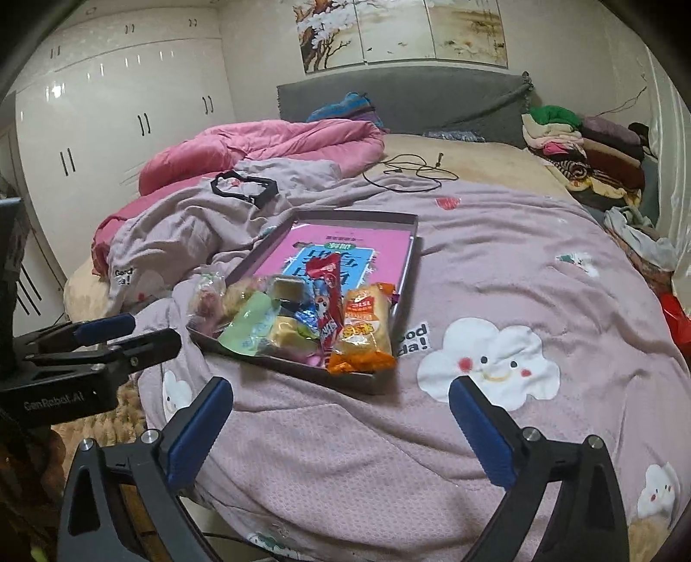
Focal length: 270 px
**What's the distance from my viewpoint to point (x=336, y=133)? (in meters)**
0.894 m

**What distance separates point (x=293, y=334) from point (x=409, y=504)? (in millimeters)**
172 mm

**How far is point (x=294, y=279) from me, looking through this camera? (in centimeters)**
26.8 cm

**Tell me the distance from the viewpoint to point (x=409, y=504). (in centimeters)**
14.8 cm

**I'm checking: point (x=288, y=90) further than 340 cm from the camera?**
Nope

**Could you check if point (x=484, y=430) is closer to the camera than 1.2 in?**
Nope

